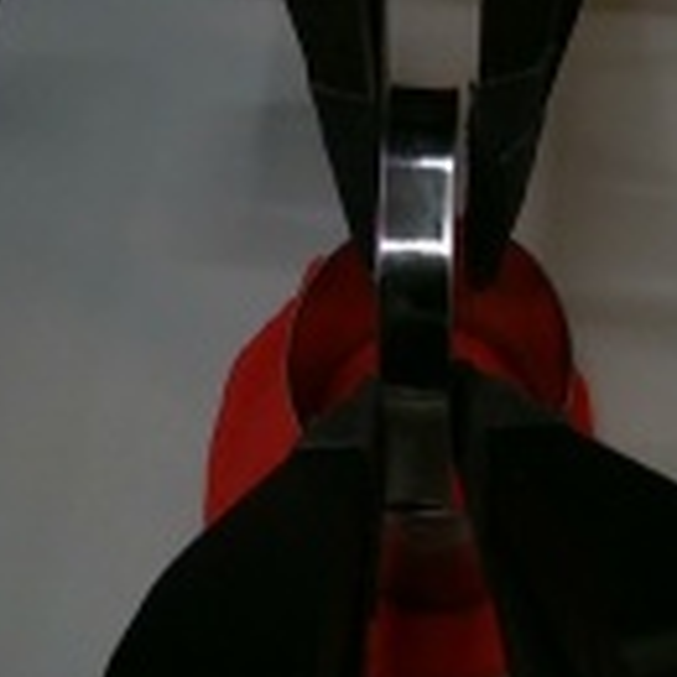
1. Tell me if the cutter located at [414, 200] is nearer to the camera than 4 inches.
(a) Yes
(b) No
(b)
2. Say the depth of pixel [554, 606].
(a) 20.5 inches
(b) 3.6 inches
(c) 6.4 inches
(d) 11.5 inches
(b)
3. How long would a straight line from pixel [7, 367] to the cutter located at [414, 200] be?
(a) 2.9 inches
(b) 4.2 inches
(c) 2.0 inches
(b)
